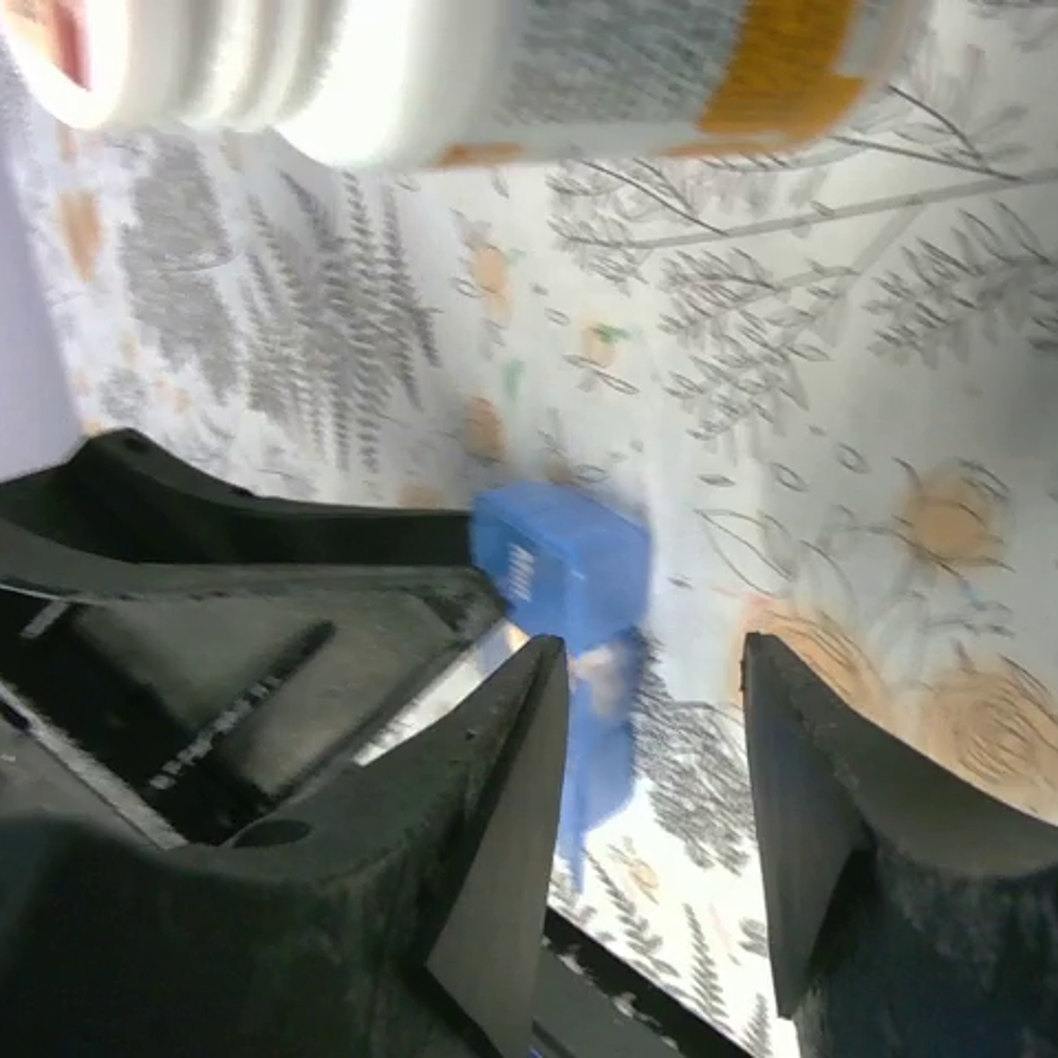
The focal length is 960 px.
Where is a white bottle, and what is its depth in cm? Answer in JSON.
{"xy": [393, 82], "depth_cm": 9.4}
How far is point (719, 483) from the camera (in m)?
0.194
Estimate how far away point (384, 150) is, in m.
0.103
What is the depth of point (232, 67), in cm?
8.8
